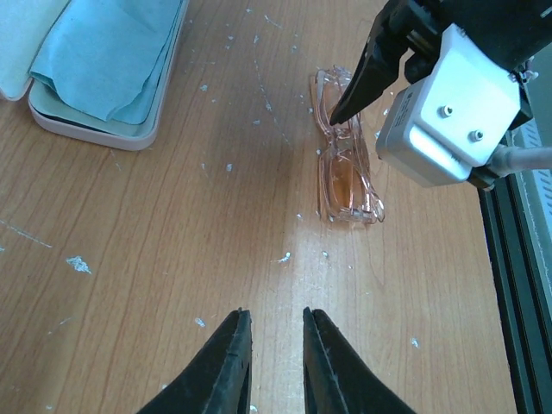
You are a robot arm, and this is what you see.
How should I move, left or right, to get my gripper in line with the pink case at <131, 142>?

The answer is left.

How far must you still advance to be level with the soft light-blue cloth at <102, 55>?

0.166 m from the fingertips.

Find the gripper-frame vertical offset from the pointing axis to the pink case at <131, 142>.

It's 0.023 m up in the gripper's frame.

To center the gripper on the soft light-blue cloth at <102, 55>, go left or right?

Left, I think.

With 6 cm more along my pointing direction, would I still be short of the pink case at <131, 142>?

yes

